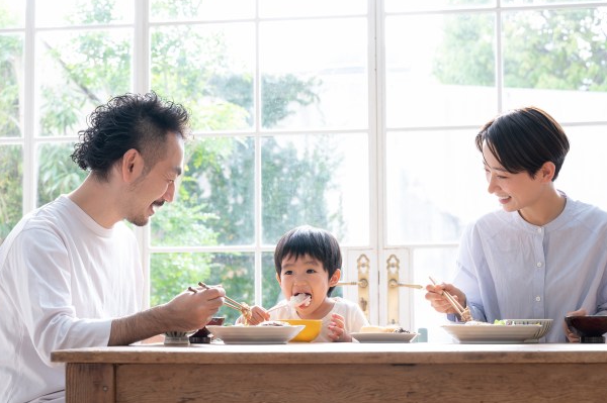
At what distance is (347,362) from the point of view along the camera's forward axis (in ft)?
5.33

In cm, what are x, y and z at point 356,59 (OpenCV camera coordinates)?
(22, -59, 395)

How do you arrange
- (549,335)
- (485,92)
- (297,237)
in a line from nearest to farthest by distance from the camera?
(549,335) → (297,237) → (485,92)

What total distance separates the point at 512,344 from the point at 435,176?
205cm

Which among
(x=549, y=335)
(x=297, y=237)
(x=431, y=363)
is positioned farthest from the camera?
(x=297, y=237)

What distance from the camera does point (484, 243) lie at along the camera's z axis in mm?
2666

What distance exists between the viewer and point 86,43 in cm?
418

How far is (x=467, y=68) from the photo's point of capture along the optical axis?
3.85 meters

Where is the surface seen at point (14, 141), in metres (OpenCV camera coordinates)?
(-1.25, -0.26, 4.15)

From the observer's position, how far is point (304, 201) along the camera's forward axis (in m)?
3.93

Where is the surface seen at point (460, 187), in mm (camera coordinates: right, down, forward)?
(629, -57, 3847)

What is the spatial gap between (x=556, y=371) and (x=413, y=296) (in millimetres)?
2168

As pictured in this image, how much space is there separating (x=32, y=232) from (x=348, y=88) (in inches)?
76.8

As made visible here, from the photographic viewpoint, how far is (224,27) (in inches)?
160

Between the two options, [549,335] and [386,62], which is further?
[386,62]

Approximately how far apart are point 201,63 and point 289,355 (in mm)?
2623

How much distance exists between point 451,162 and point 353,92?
19.3 inches

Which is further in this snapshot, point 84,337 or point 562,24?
point 562,24

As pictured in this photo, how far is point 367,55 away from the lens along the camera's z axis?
12.9 feet

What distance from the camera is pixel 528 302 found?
257 cm

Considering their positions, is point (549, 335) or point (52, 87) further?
point (52, 87)

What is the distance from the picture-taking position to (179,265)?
398 cm

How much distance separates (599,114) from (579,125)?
0.29 ft
